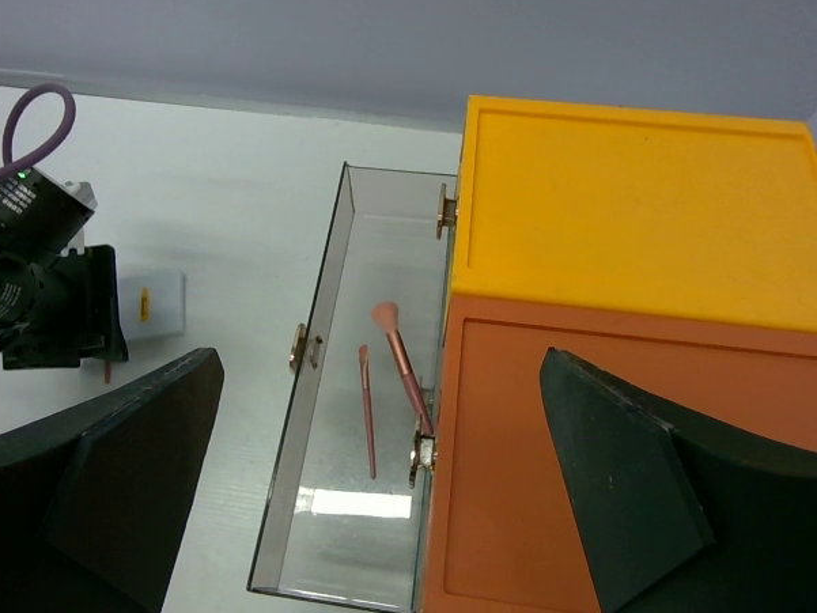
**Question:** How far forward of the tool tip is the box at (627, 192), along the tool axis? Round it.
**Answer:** Close to 18cm.

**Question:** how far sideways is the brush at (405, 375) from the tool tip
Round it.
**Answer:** 2cm right, more or less.

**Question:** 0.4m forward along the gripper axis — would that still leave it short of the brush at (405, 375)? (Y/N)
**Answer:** N.

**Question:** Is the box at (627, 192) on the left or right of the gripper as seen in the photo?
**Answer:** Hmm, right.

